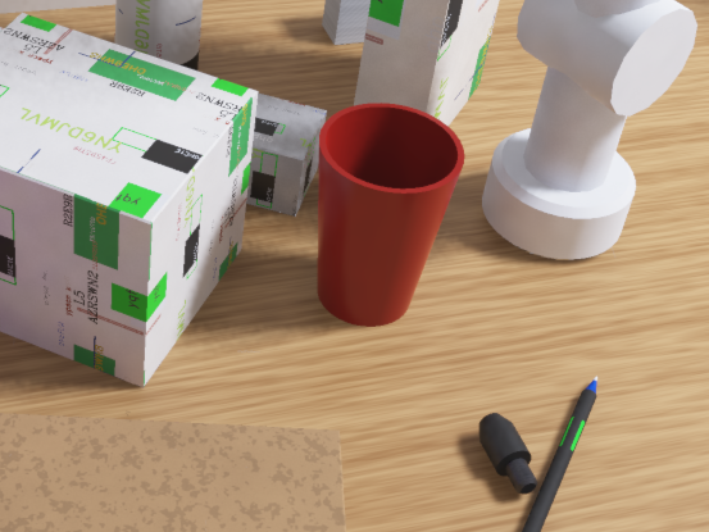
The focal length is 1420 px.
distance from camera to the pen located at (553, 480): 60.9 cm
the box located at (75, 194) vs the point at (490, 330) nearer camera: the box located at (75, 194)
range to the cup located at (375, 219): 61.9 cm
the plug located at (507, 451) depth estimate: 60.6 cm
